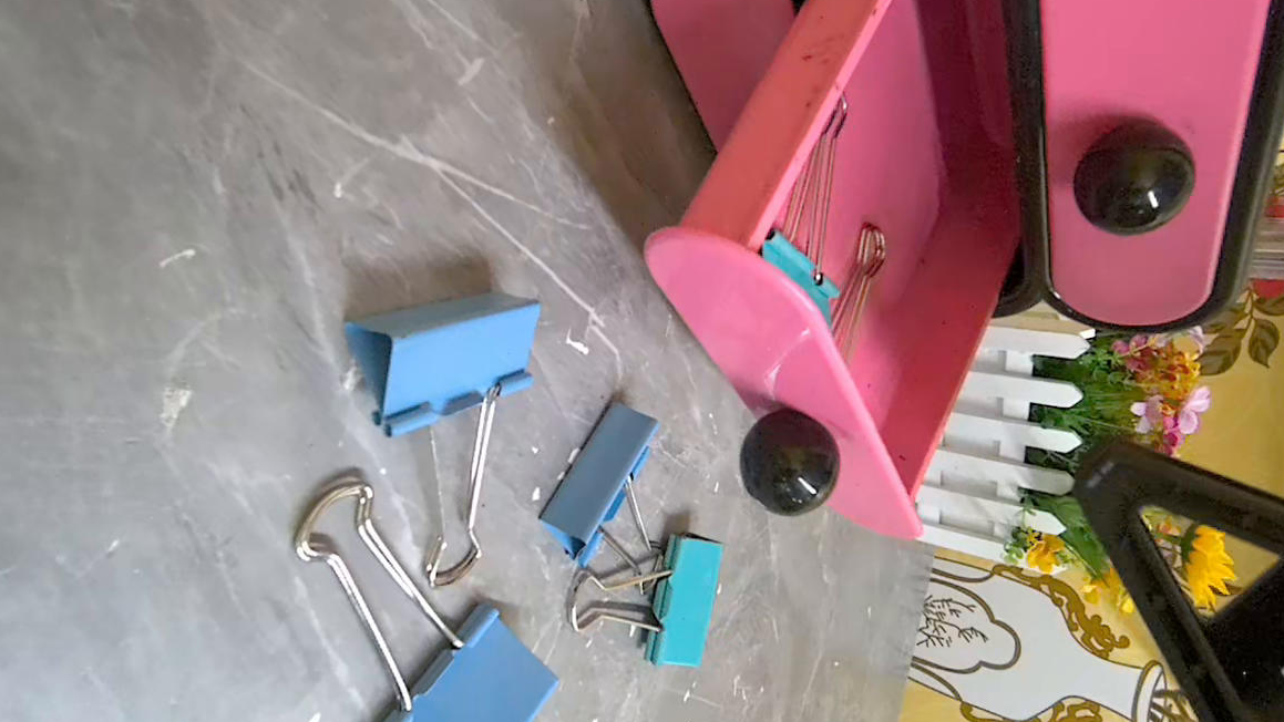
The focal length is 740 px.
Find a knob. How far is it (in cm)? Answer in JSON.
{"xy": [790, 452], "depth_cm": 21.6}
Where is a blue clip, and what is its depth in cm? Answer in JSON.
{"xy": [435, 356], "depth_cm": 18.7}
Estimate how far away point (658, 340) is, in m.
0.30
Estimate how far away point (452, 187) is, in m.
0.21
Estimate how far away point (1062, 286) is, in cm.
29.6
